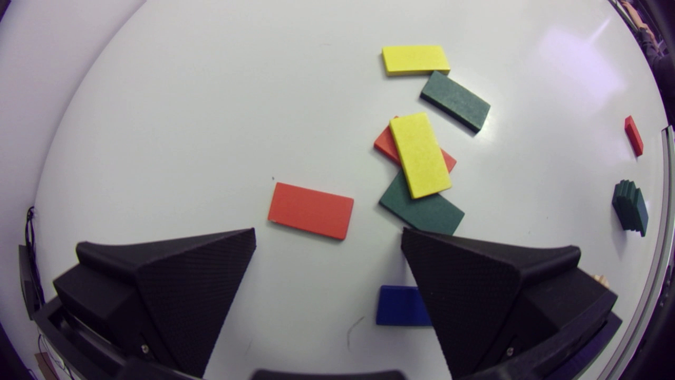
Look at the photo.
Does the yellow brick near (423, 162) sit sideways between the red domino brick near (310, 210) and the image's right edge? yes
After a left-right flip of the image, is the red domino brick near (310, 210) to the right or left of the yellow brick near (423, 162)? right
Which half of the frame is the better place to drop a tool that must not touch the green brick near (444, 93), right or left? left
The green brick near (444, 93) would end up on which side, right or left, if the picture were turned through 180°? left
